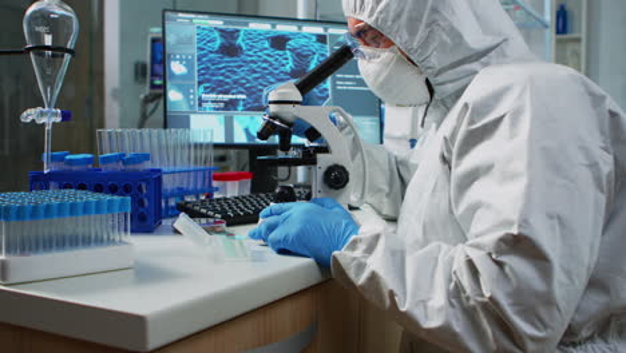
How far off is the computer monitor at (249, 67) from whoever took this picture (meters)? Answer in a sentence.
The computer monitor at (249, 67) is at a depth of 2.176 meters.
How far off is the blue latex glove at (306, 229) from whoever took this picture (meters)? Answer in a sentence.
The blue latex glove at (306, 229) is at a depth of 1.403 meters.
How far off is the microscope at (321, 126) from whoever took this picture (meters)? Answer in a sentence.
The microscope at (321, 126) is at a depth of 1.657 meters.
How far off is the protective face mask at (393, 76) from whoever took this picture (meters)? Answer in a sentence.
The protective face mask at (393, 76) is at a depth of 1.715 meters.
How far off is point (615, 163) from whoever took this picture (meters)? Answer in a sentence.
Point (615, 163) is at a depth of 1.354 meters.
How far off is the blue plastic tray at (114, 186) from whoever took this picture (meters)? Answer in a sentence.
The blue plastic tray at (114, 186) is at a depth of 1.529 meters.
